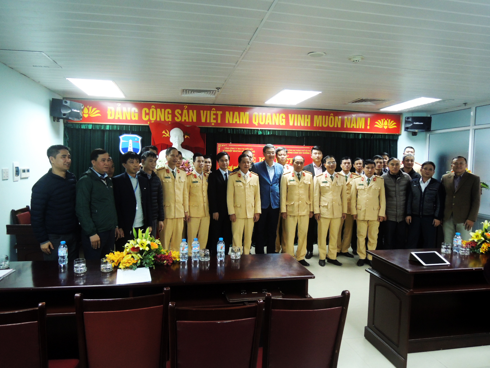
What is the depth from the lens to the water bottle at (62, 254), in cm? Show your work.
Edges: (62, 240), (62, 267)
Physical size across the line of sight ≈ 19.2 cm
Size in the image = 267 − 240 = 27 px
Focal length ≈ 340 px
Depth = focal length × physical size ÷ size in the image = 340 × 19.2 ÷ 27 = 241.8 cm
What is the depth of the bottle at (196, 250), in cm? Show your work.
Edges: (195, 237), (195, 260)
Physical size across the line of sight ≈ 17.9 cm
Size in the image = 260 − 237 = 23 px
Depth = focal length × physical size ÷ size in the image = 340 × 17.9 ÷ 23 = 264.6 cm
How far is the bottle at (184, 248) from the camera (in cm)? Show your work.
Edges: (184, 238), (183, 261)
Physical size across the line of sight ≈ 17.2 cm
Size in the image = √((184 − 183)² + (261 − 238)²) = 23 px
Depth = focal length × physical size ÷ size in the image = 340 × 17.2 ÷ 23 = 254.3 cm
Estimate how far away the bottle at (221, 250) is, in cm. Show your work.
Edges: (220, 237), (220, 260)
Physical size across the line of sight ≈ 17.3 cm
Size in the image = 260 − 237 = 23 px
Depth = focal length × physical size ÷ size in the image = 340 × 17.3 ÷ 23 = 255.7 cm
